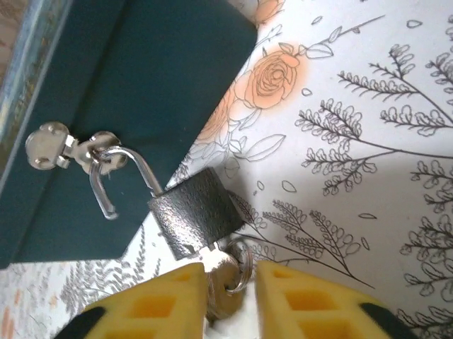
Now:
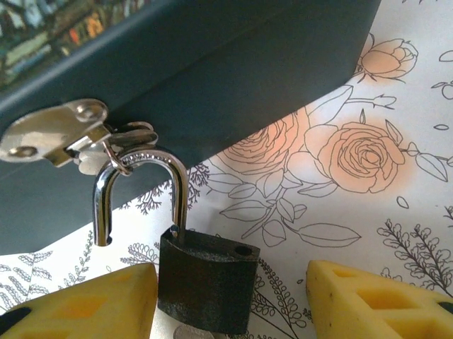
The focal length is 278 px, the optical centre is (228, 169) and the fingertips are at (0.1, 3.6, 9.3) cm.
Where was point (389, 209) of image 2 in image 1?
[298, 102]
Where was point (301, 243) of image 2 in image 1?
[248, 164]
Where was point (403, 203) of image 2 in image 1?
[307, 92]
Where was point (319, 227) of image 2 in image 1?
[257, 145]
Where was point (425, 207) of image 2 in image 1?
[323, 84]
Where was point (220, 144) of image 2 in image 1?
[187, 134]
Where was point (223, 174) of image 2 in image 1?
[196, 145]
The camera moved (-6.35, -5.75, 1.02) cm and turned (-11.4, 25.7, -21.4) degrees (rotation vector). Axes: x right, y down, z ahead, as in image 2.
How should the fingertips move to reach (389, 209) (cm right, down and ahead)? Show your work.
In image 1: (298, 102)
Lens distortion: small
Without the rotation = (298, 102) rotated by (11.4, -25.7, 21.4) degrees = (205, 52)
Parallax in x = 205 − 389 = -184 px
Pixels from centre = 205 − 228 = -23 px
Depth = (focal length × move right − pixels from centre × move ahead) / parallax = (278 × (-6.35) − (-23) × 1.02) / (-184) = (-1765.3 − (-23.46)) / (-184) = -1741.84 / (-184) = 9.5 cm
Right of the camera = (x − centre x) × depth / focal length = (389 − 228) × 9.5 / 278 = 5.5 cm
Down from the camera = (y − centre y) × depth / focal length = (209 − 169) × 9.5 / 278 = 1.4 cm
From the fingertips = (right, down, depth) − fingertips = (5.5, 1.4, 9.5) − (0.1, 3.6, 9.3) = (5.4, -2.2, 0.2) cm
Between the fingers? no
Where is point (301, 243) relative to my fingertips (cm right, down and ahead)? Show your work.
In image 1: (248, 164)
Lens distortion: small
Without the rotation = (248, 164) rotated by (11.4, -25.7, 21.4) degrees = (131, 89)
Parallax in x = 131 − 301 = -170 px
Pixels from centre = 131 − 228 = -97 px
Depth = (focal length × move right − pixels from centre × move ahead) / parallax = (278 × (-6.35) − (-97) × 1.02) / (-170) = (-1765.3 − (-98.94)) / (-170) = -1666.36 / (-170) = 9.8 cm
Right of the camera = (x − centre x) × depth / focal length = (301 − 228) × 9.8 / 278 = 2.6 cm
Down from the camera = (y − centre y) × depth / focal length = (243 − 169) × 9.8 / 278 = 2.6 cm
From the fingertips = (right, down, depth) − fingertips = (2.6, 2.6, 9.8) − (0.1, 3.6, 9.3) = (2.5, -1.0, 0.5) cm
Between the fingers? maybe
